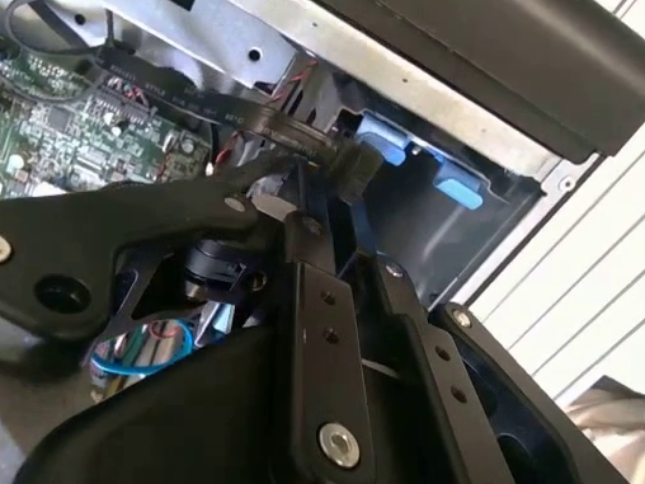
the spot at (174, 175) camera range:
30.9 centimetres
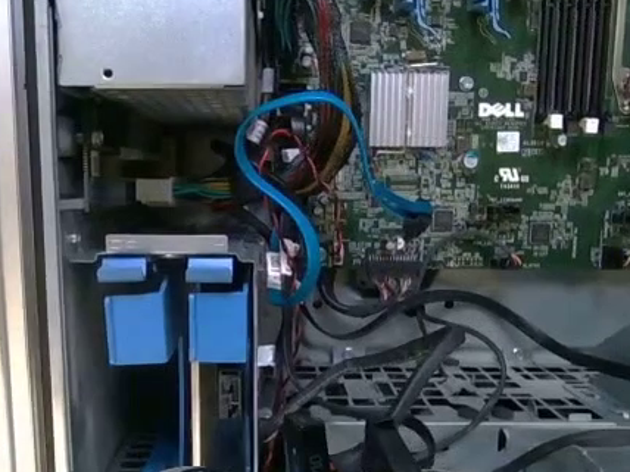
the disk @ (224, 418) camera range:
21.9 centimetres
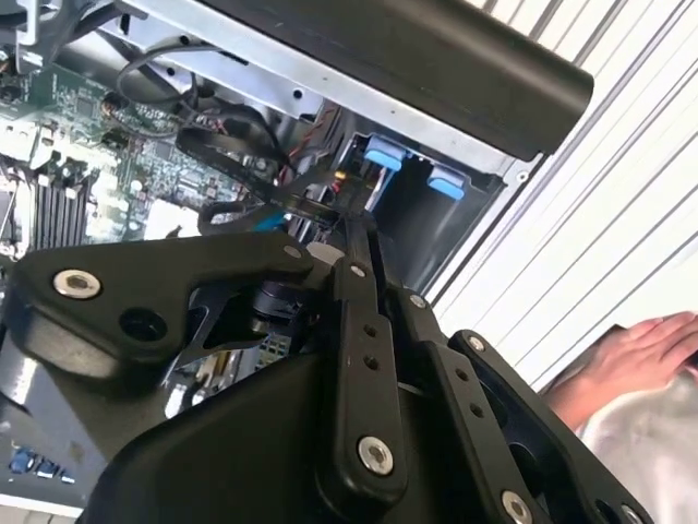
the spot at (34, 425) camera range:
6.8 centimetres
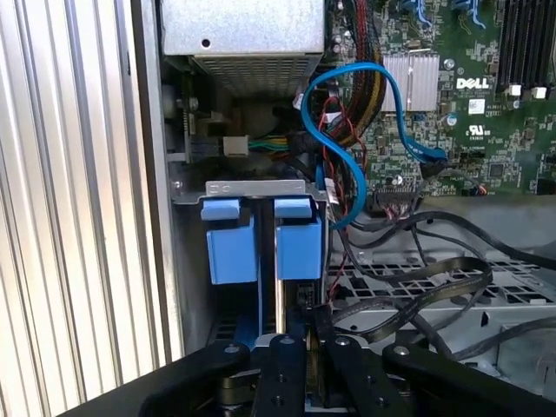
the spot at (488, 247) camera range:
31.4 centimetres
